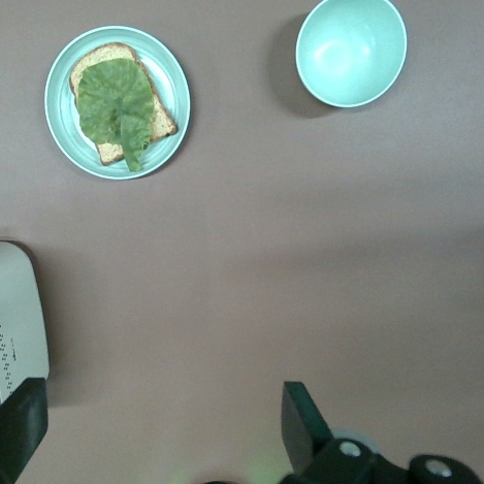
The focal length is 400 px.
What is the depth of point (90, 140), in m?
0.56
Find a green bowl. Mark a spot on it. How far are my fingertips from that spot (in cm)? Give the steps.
Where the fingertips would meet: pixel (164, 403), depth ≈ 16.4 cm
Green bowl: pixel (350, 52), depth ≈ 52.8 cm
Forward = object depth - fingertip depth = 52.8 - 16.4 = 36.4 cm
Right of the fingertips ≈ 22.4 cm
Down from the fingertips ≈ -32.9 cm
Total distance = √(forward² + right² + down²) = √(36.4² + 22.4² + (-32.9)²) = 53.9 cm
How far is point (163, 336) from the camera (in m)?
0.64
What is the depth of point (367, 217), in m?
0.59
